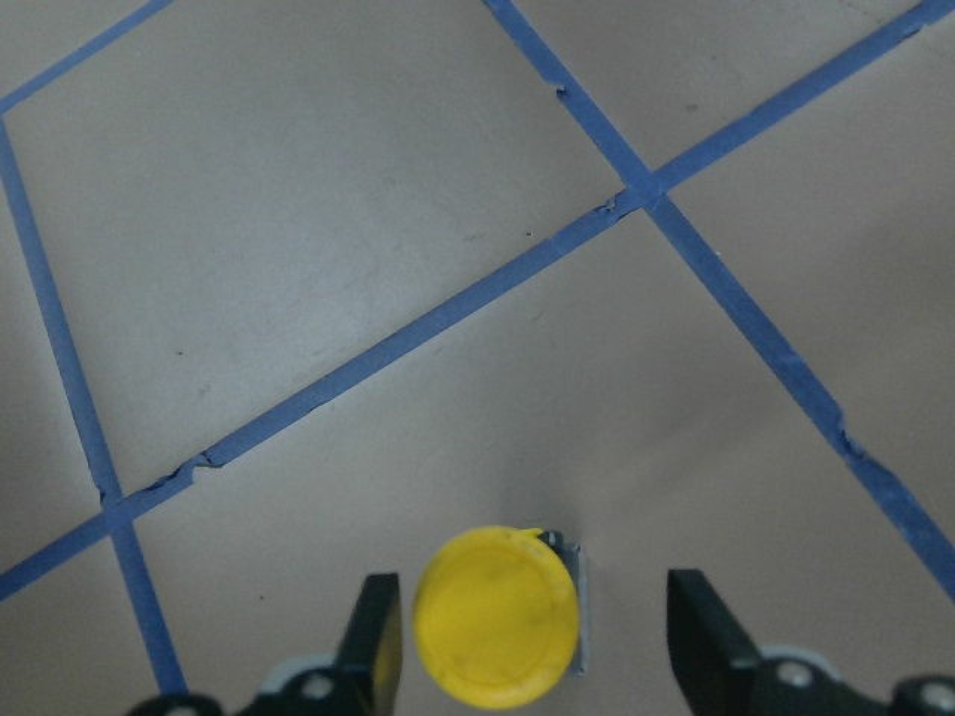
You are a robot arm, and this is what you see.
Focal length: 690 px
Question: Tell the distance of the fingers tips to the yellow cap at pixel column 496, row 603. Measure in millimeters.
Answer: 11 millimeters.

